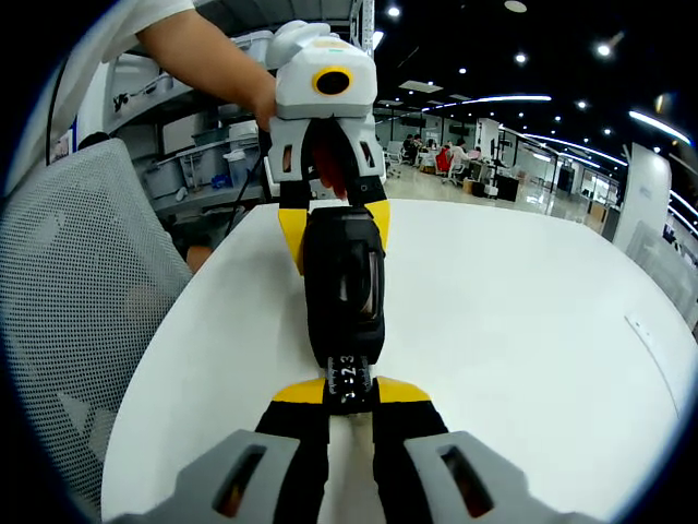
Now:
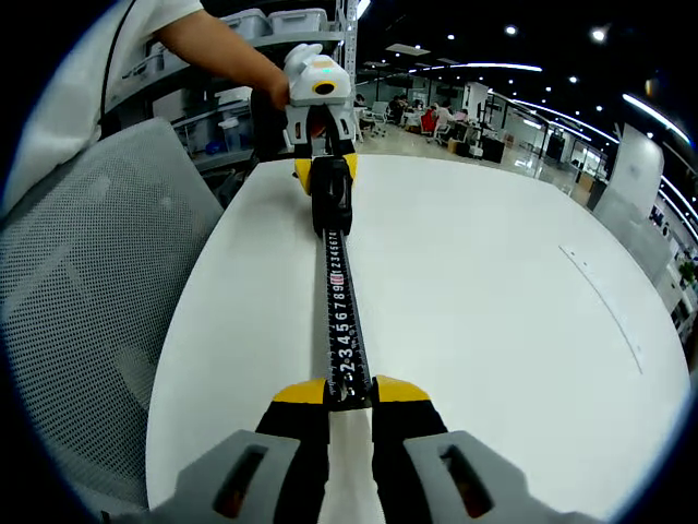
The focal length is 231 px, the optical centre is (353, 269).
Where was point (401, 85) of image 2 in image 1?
[415, 125]
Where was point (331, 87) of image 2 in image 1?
[343, 80]
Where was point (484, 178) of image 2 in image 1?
[529, 227]
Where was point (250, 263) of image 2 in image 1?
[204, 397]
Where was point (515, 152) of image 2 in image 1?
[527, 188]
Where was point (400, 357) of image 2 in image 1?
out of view
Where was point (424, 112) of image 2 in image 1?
[439, 152]
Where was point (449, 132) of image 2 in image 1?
[464, 172]
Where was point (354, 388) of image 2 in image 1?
on the gripper
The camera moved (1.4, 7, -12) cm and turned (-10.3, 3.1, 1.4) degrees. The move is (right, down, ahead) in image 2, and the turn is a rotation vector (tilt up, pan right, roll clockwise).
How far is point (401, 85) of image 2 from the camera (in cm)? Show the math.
Same point in image 1: (415, 125)
Lens distortion: too large to triangulate
Estimated depth ≈ 434.4 cm
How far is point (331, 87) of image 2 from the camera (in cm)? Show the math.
Same point in image 1: (343, 80)
Lens distortion: too large to triangulate
Estimated depth ≈ 21.9 cm
